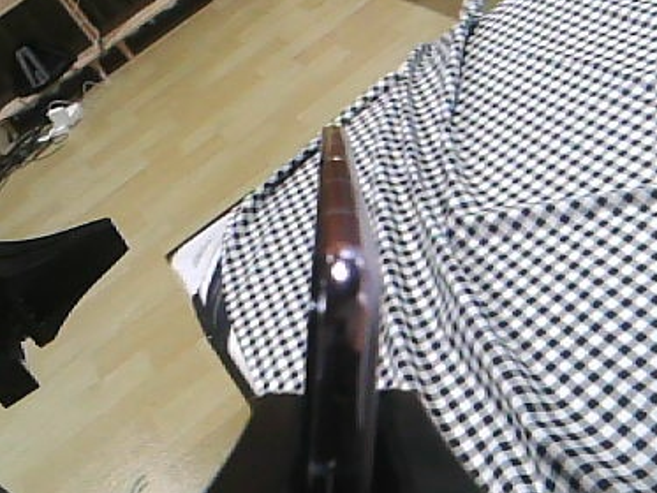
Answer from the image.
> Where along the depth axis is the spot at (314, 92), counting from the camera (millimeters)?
2771 mm
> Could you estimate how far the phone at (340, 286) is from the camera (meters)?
0.11 m
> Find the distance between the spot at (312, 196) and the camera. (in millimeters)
1191 mm
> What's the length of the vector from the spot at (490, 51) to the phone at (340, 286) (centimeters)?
130 cm
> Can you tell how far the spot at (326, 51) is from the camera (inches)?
116 in
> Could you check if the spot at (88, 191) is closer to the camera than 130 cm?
no
